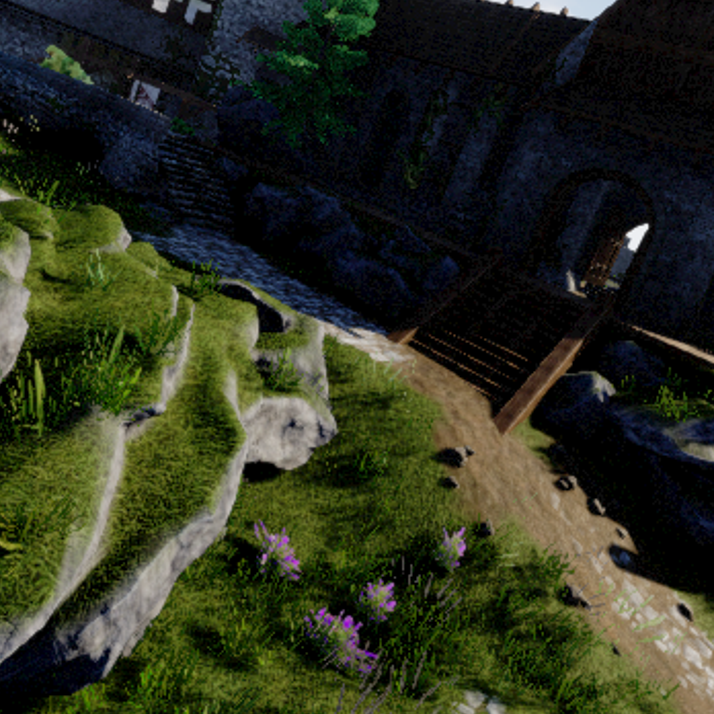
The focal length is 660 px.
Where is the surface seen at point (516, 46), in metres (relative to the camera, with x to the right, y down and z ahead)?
(5.84, -11.46, 22.81)

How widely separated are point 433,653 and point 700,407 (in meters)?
8.95

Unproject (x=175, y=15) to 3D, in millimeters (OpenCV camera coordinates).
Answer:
(-12305, -23107, 40493)

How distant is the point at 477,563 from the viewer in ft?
35.1

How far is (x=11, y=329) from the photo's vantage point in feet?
21.3

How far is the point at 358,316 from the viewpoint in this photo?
15753 millimetres

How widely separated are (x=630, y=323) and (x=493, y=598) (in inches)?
387

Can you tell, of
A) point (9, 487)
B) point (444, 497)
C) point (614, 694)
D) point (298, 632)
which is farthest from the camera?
point (444, 497)

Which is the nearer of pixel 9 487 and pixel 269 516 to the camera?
pixel 9 487

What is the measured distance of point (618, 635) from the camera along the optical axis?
36.3 ft

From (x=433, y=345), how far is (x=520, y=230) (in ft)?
20.6

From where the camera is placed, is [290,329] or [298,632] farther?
[290,329]

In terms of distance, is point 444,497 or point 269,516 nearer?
point 269,516

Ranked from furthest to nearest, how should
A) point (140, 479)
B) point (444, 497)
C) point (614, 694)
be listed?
point (444, 497), point (614, 694), point (140, 479)

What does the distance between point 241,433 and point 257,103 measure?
19036 mm

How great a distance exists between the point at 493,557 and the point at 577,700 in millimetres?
2139

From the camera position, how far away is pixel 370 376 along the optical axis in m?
12.7

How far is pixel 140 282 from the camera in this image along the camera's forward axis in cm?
931

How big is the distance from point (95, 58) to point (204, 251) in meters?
28.8

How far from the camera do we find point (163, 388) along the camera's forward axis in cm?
764

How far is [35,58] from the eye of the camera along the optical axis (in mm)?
38912

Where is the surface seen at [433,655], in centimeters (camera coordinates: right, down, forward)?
(87, 339, 854)

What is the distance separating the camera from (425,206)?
79.9 feet
